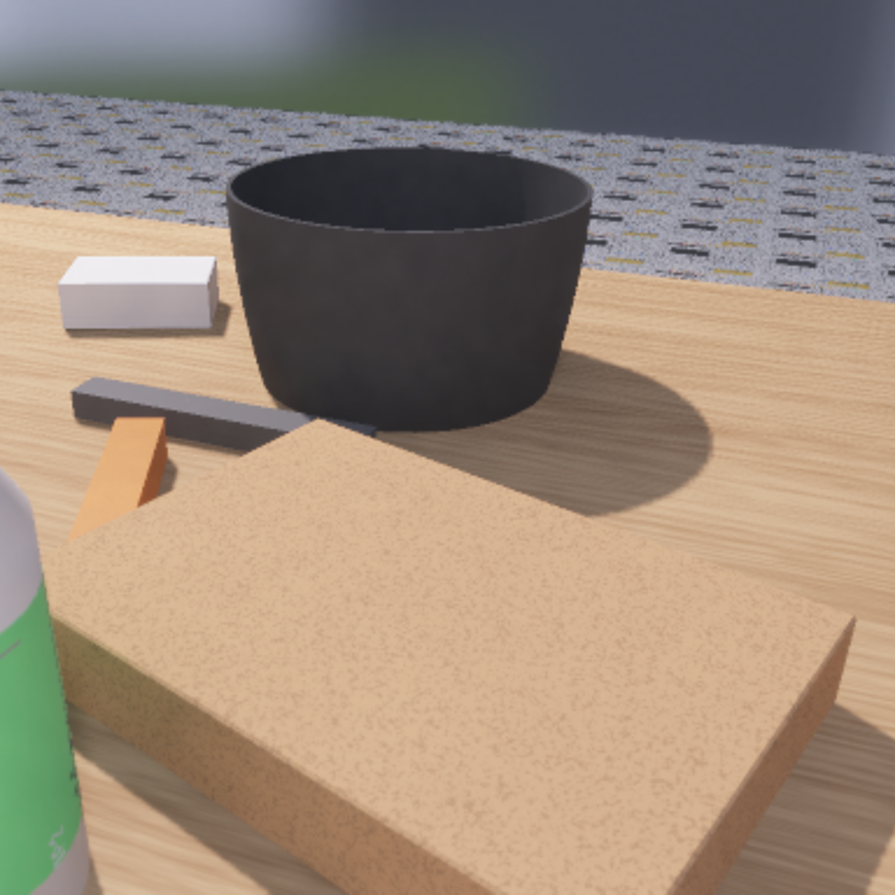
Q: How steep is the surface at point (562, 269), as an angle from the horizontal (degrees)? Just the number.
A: 84
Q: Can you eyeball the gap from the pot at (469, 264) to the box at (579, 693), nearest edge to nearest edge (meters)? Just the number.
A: 0.043
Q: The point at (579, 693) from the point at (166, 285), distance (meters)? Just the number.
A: 0.335
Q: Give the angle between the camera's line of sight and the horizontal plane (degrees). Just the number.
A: 27
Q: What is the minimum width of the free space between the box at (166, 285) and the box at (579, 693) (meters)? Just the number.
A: 0.170
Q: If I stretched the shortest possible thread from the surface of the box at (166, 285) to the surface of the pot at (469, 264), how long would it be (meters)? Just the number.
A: 0.037
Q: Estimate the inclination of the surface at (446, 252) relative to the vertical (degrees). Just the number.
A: 2
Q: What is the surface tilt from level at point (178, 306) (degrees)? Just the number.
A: 90
